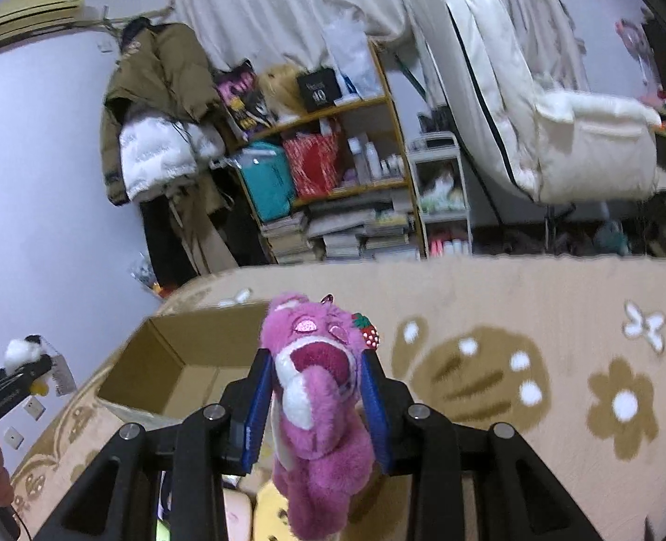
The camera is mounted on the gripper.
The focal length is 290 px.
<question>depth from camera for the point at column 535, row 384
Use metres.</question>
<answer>0.228 metres.</answer>
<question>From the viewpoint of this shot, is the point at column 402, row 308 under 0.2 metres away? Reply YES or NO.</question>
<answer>NO</answer>
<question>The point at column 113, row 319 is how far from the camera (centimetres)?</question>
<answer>I'd say 106.9 centimetres.</answer>
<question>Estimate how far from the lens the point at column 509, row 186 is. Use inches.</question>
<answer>Its depth is about 23.7 inches.</answer>
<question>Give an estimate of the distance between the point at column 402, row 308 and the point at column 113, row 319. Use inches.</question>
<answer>Just about 52.4 inches.</answer>
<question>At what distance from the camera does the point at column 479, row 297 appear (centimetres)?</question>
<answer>Approximately 37.8 centimetres.</answer>
